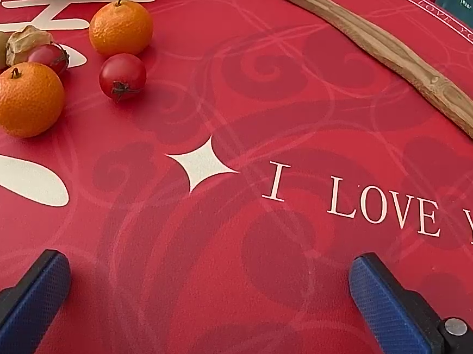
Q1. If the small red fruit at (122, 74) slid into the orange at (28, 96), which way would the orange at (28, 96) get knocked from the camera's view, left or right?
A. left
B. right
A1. A

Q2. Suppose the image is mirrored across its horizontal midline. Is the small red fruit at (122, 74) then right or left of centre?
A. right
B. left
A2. B

